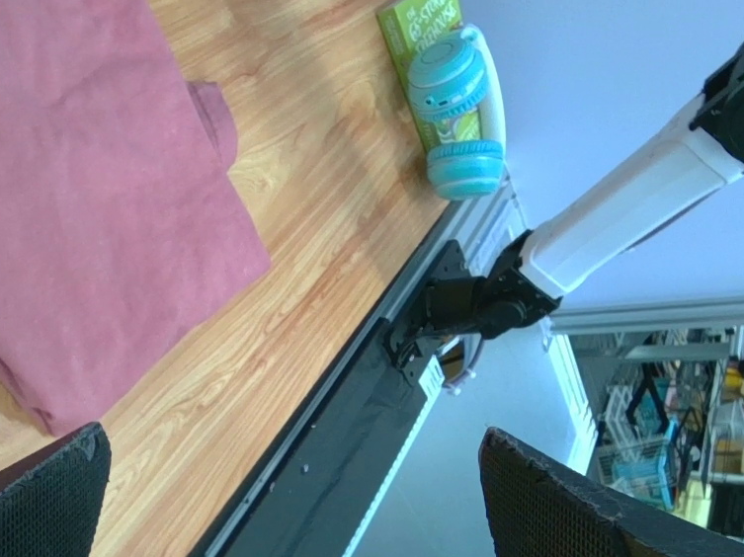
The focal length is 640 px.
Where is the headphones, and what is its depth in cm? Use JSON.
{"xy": [454, 86], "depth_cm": 62.6}
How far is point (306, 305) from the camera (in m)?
0.578
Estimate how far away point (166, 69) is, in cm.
44.1
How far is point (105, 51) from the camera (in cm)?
42.2
